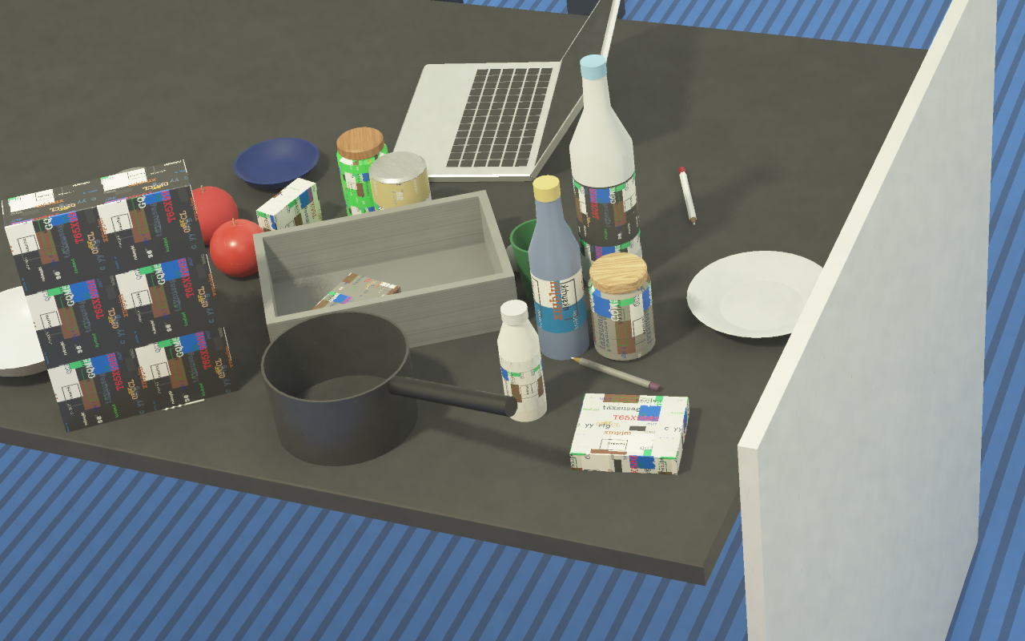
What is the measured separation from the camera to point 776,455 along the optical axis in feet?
6.821

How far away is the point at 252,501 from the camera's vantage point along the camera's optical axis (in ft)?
12.310

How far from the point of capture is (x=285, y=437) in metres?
2.351

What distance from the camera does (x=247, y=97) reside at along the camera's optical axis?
119.87 inches

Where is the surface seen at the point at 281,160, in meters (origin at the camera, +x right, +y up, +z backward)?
(-0.322, 0.222, -2.879)

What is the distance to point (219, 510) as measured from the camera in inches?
147.26

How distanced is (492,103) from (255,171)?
34.9 cm

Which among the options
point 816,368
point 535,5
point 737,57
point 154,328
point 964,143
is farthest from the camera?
point 535,5

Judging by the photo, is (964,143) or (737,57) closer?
(964,143)

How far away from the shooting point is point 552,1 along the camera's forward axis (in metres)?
5.189

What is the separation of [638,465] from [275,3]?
131.6 centimetres

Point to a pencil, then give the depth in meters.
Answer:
(687, 195), 2.693 meters

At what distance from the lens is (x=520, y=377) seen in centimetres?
232.7

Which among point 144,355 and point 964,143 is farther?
point 964,143

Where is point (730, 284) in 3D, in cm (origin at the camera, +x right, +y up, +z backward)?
(26.7, 4.4, -252.7)

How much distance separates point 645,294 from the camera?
239.0 centimetres

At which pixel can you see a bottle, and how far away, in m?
[603,173], 2.456 m

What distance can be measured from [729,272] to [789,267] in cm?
7.4

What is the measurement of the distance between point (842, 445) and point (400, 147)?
82.4 cm
